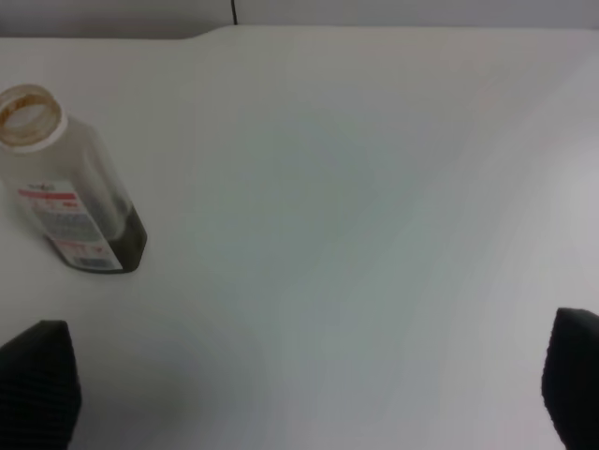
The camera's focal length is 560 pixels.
Comparing point x=149, y=152 and the bottle @ x=70, y=202, the more distant object is point x=149, y=152.
